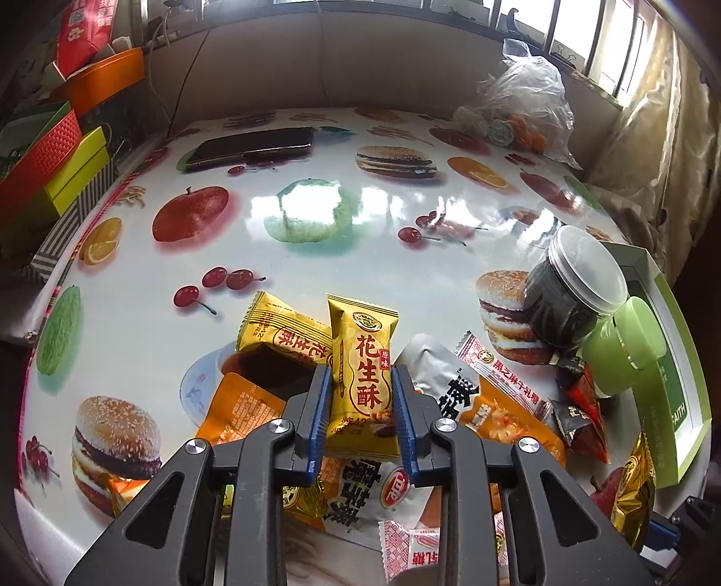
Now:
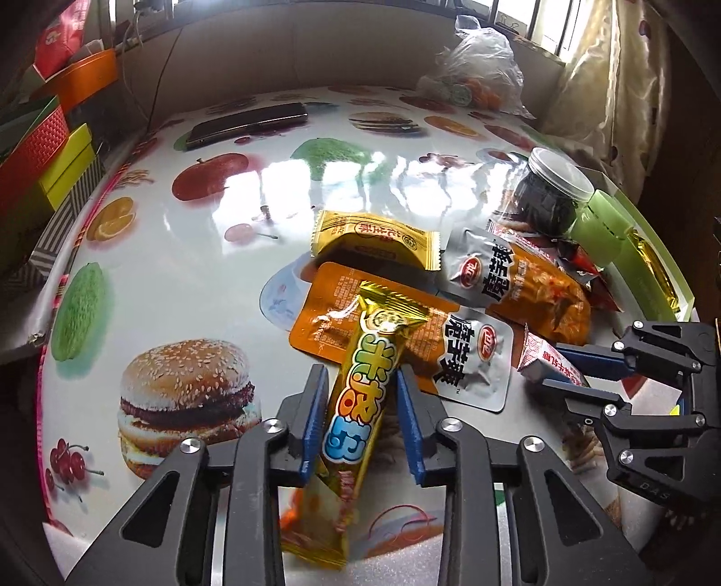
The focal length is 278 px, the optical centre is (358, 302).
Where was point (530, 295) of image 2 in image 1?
hidden
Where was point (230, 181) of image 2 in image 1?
[203, 225]
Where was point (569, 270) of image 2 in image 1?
[559, 406]
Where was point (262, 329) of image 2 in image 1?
[177, 413]
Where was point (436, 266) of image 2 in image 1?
hidden
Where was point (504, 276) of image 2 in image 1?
hidden
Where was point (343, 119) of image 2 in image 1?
[350, 154]
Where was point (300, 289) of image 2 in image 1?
[217, 382]
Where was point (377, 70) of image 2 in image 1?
[413, 94]
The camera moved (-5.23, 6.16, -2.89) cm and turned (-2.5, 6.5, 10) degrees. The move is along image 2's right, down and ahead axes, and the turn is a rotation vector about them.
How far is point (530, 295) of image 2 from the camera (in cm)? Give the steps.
Same point in image 1: hidden, so can't triangulate
Depth by eye ≈ 15.1 cm
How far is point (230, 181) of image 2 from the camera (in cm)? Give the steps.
Same point in image 1: (203, 225)
Lens distortion: too large to triangulate
Depth by eye ≈ 21.6 cm
